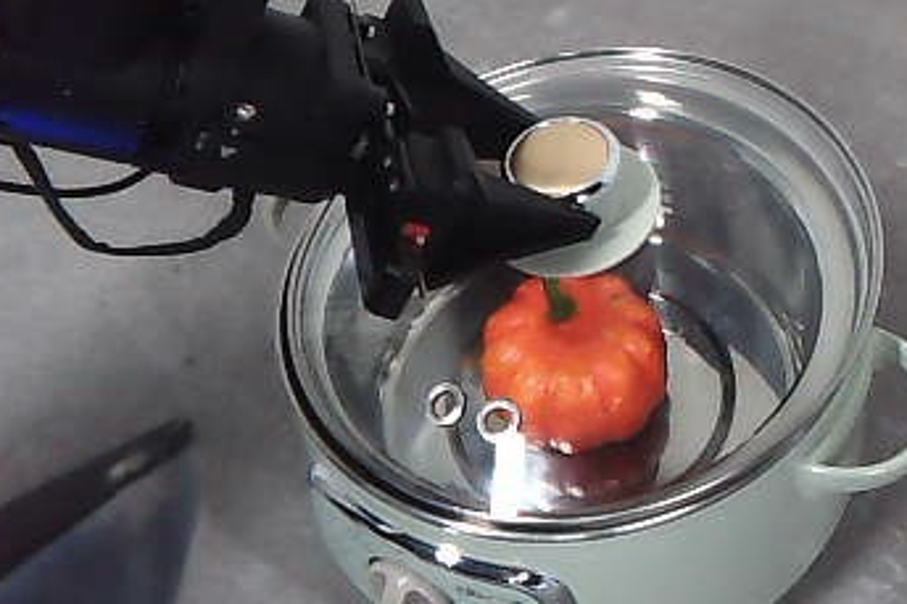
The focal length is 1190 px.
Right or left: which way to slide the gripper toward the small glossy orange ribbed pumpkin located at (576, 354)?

Left.

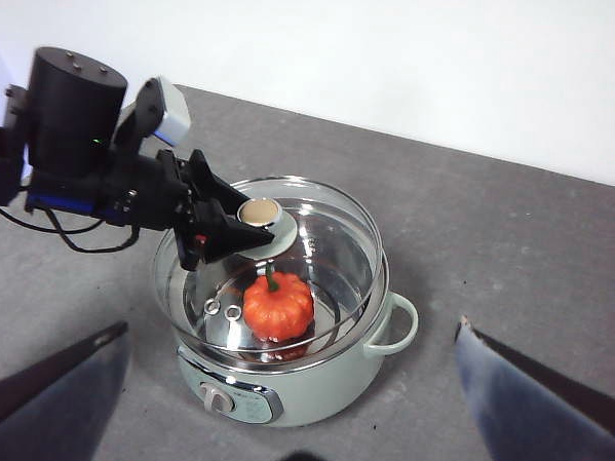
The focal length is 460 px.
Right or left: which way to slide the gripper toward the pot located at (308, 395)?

Right.

